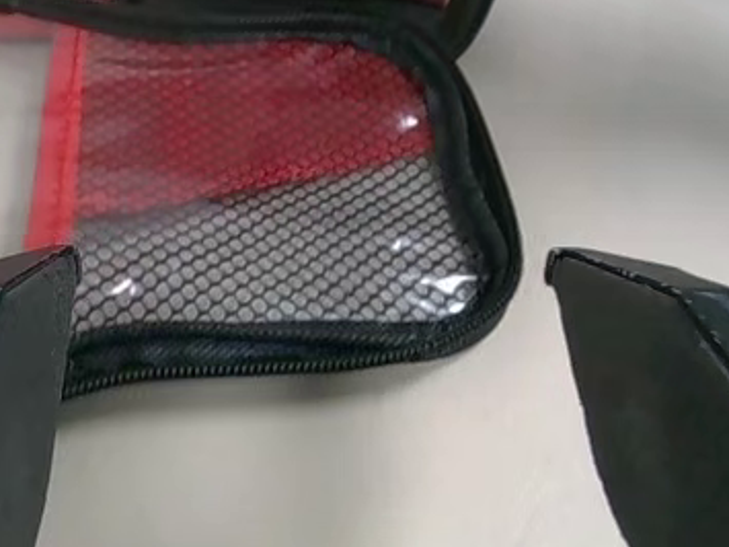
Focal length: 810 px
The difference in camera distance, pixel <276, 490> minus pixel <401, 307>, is -2.9 centimetres.
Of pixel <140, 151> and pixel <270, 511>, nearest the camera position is pixel <270, 511>.
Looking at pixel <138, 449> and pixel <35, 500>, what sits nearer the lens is pixel <35, 500>.
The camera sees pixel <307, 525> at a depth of 16.8 centimetres.
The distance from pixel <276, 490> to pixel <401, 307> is 5.4 centimetres.
